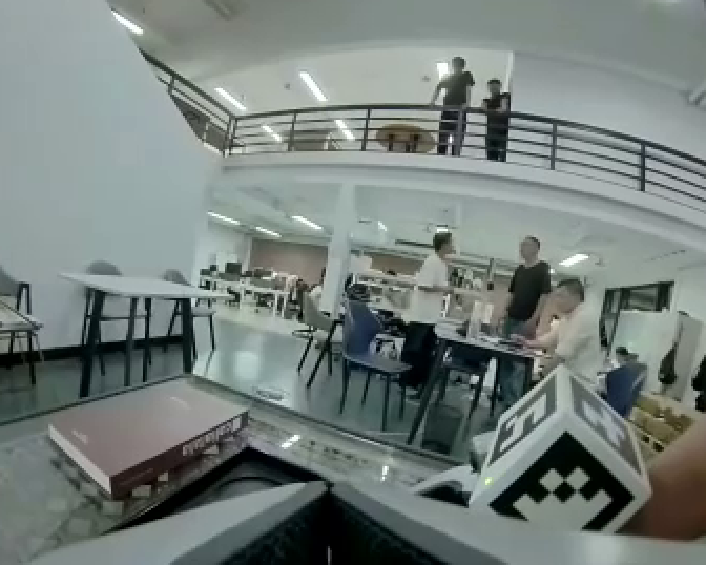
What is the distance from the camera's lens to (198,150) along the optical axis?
297.3cm

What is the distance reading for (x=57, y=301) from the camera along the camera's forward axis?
172.8 centimetres

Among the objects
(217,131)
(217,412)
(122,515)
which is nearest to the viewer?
(122,515)

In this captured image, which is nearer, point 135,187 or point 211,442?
point 211,442

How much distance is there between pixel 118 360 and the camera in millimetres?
2129

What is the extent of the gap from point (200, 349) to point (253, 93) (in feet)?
22.896

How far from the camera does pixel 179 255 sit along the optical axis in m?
2.921

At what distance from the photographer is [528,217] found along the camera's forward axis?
422.3 cm

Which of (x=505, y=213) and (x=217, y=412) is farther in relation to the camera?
(x=505, y=213)

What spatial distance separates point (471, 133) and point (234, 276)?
6358 millimetres

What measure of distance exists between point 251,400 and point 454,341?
144.2 centimetres

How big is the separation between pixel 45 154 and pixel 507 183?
14.764ft

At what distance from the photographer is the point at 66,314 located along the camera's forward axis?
5.880 ft

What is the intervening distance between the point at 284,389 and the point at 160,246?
5.798 ft

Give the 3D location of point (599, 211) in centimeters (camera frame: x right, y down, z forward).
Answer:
(297.5, -93.9, 341.3)

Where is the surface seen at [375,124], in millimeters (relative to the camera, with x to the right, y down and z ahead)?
(389, -2593, 5083)

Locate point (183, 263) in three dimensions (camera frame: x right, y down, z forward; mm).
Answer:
(-1717, -232, 2991)

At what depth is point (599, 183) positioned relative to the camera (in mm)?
3330

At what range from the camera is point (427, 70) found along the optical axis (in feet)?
19.065

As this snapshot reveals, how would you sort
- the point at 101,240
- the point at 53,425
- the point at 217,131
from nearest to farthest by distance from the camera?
the point at 53,425 → the point at 101,240 → the point at 217,131

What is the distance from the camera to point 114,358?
2.130 meters

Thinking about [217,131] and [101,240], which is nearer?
[101,240]

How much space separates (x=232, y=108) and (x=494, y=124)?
22.823ft
